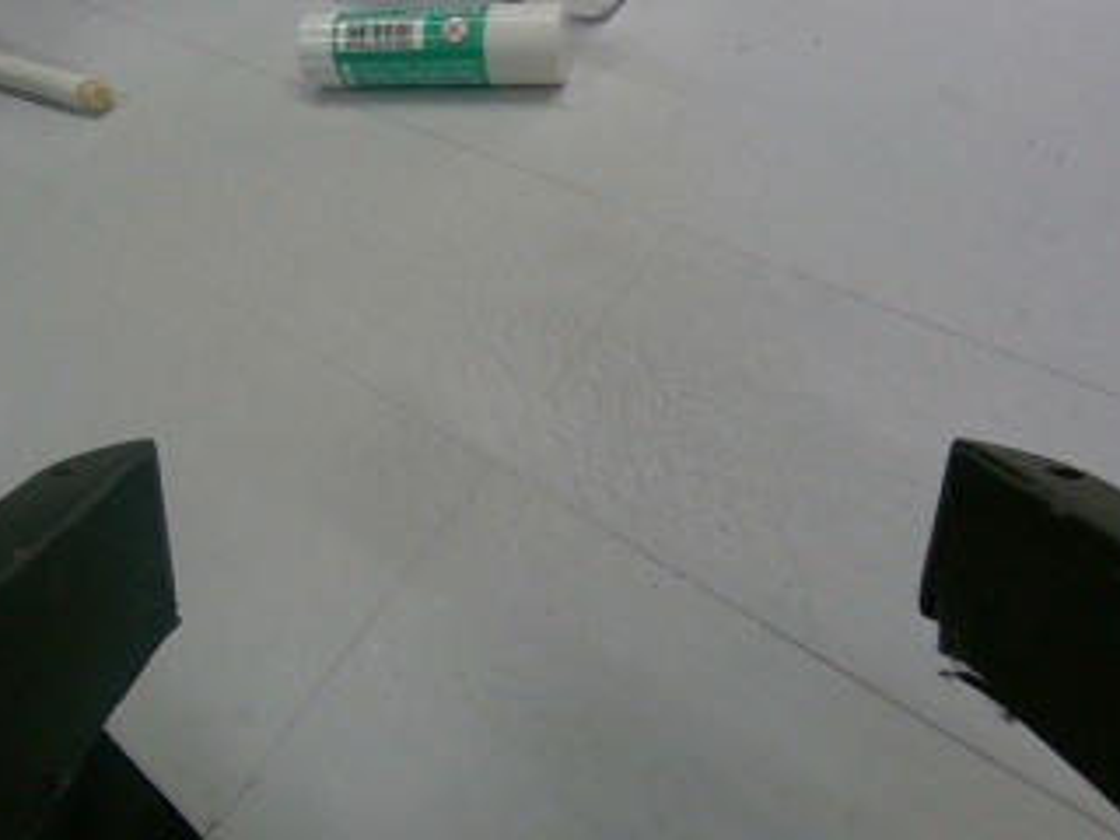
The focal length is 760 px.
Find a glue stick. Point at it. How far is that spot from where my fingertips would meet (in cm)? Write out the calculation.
Where the fingertips would meet: pixel (534, 463), depth ≈ 11.2 cm
Glue stick: pixel (467, 43), depth ≈ 25.6 cm
Forward = object depth - fingertip depth = 25.6 - 11.2 = 14.4 cm
Right of the fingertips ≈ -1.1 cm
Down from the fingertips ≈ -13.3 cm
Straight-line distance = √(forward² + right² + down²) = √(14.4² + (-1.1)² + (-13.3)²) = 19.6 cm
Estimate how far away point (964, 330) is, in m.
0.20
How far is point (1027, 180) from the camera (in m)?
0.21
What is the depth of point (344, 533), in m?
0.20
